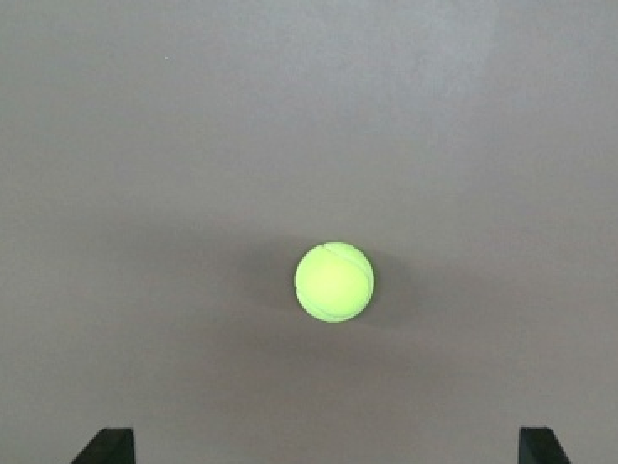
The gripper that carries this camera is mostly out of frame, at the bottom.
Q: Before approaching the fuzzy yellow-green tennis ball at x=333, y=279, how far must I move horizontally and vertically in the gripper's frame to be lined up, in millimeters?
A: left: 18 mm, down: 31 mm
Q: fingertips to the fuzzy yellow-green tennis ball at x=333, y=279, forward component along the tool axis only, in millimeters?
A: approx. 331 mm
